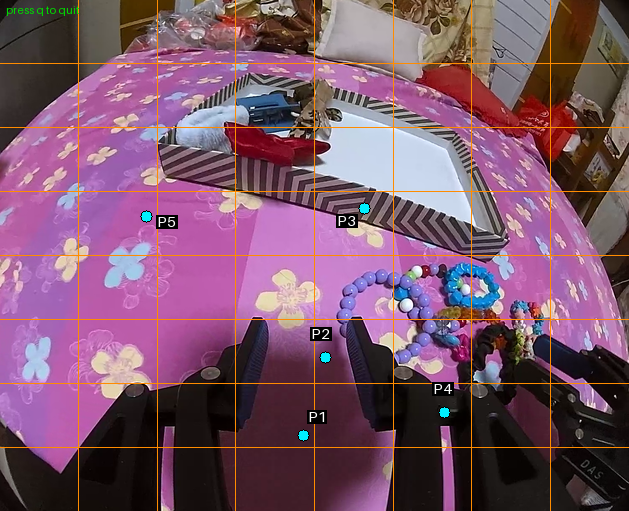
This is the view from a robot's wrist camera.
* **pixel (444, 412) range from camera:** 6cm.
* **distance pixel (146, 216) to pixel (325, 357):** 17cm.
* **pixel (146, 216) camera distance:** 18cm.
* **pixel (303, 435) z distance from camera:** 12cm.
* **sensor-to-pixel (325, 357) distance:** 15cm.
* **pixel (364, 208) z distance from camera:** 20cm.
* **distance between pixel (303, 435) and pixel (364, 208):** 16cm.
